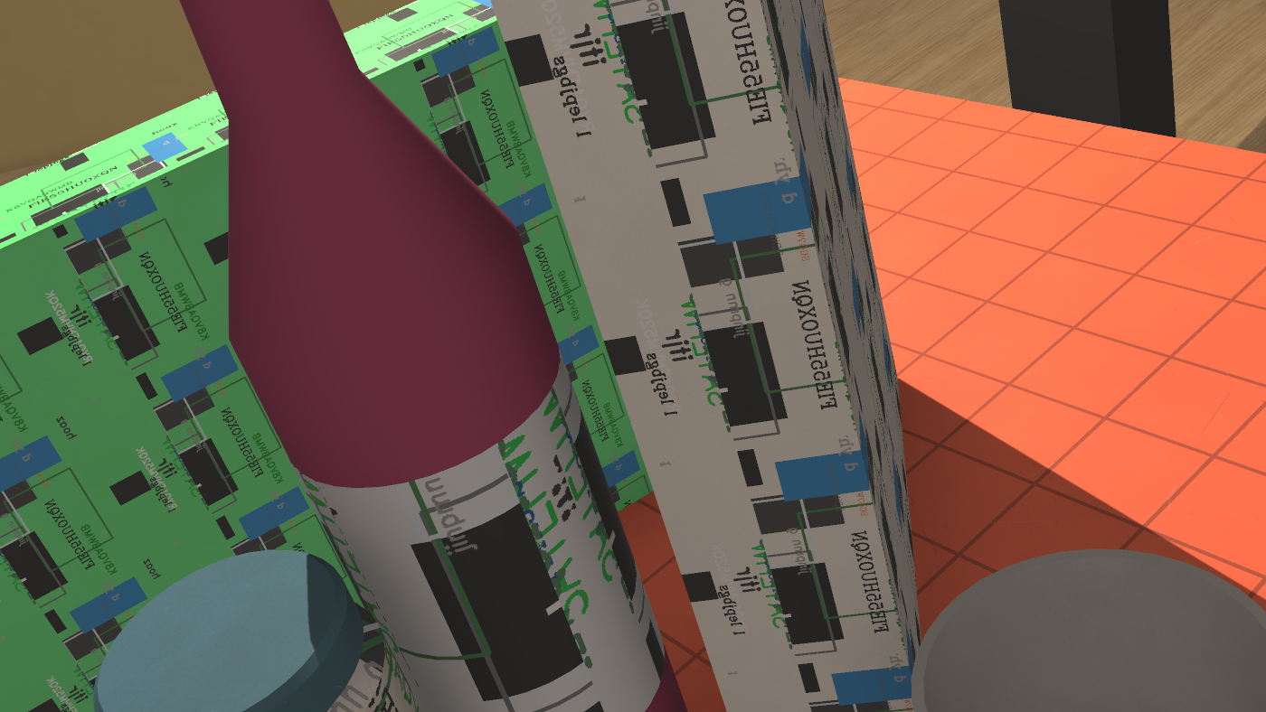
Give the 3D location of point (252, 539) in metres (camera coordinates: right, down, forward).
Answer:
(-0.128, 0.062, 0.472)

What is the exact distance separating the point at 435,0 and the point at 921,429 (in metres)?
0.242

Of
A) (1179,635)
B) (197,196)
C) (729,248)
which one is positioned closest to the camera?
(729,248)

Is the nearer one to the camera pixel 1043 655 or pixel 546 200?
pixel 1043 655

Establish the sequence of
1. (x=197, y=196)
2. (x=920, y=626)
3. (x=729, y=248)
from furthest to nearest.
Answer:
(x=920, y=626) → (x=197, y=196) → (x=729, y=248)

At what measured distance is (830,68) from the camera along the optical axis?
0.470 m

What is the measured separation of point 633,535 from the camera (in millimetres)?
536

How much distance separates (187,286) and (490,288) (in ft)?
0.466

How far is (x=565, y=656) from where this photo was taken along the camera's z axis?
37.8 cm

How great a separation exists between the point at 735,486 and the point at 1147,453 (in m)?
0.213

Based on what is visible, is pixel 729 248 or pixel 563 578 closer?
pixel 729 248

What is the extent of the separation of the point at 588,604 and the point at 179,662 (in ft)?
0.350

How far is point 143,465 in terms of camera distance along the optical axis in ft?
1.453

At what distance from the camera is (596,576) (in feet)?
1.244

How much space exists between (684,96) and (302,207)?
8.9 centimetres

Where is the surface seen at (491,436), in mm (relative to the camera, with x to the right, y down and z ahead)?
(-34, 20, 341)

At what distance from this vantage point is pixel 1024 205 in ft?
2.158

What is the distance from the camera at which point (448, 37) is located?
44.7 cm

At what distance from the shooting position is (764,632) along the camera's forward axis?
38.4 centimetres

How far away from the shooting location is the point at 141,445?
440 mm

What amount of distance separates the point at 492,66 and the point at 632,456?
16.6 centimetres

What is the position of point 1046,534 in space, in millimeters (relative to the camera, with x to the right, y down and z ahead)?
(141, 61, 479)

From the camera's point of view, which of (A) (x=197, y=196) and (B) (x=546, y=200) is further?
(B) (x=546, y=200)
